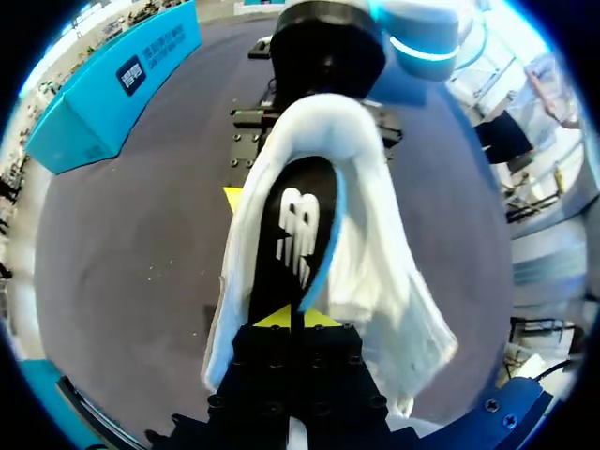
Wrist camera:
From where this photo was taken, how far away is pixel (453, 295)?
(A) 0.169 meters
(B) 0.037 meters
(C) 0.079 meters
A
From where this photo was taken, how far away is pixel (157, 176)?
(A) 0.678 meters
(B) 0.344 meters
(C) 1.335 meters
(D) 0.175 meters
D
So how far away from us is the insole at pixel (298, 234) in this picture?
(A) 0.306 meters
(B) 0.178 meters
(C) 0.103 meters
C
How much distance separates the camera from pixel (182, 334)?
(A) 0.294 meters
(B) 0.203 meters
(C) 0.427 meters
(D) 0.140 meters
D
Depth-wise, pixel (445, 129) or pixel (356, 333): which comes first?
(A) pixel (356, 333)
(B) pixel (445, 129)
A
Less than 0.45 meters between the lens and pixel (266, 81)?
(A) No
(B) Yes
B
